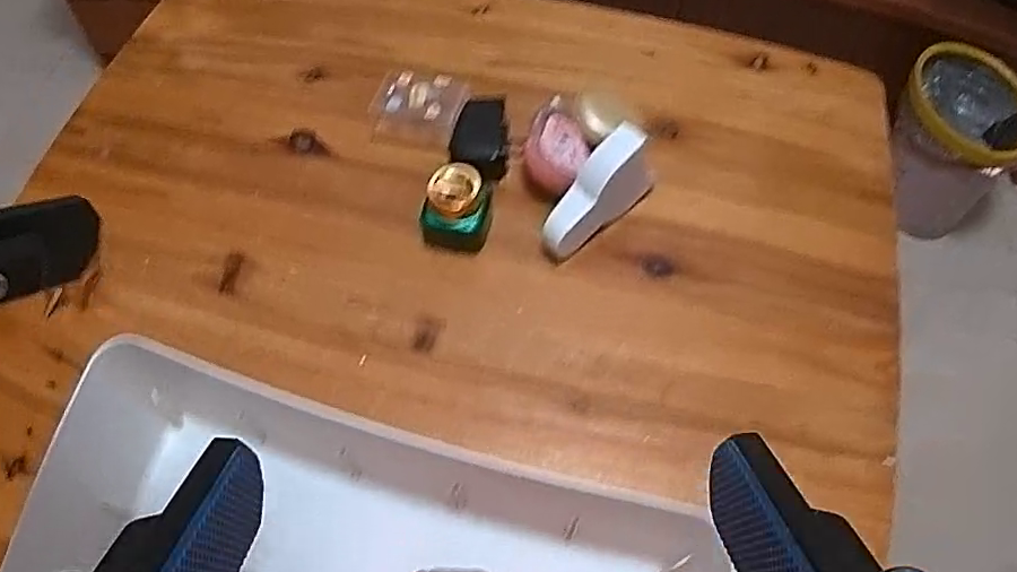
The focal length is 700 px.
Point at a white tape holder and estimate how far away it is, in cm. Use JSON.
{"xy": [598, 191], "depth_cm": 39.4}
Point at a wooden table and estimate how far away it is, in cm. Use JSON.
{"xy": [762, 321], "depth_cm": 39.3}
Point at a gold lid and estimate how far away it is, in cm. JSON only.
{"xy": [457, 208], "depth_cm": 39.7}
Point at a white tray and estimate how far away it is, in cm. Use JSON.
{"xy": [106, 400], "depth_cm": 31.1}
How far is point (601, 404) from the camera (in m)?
0.371
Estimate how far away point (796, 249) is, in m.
0.418
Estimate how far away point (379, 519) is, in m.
0.340
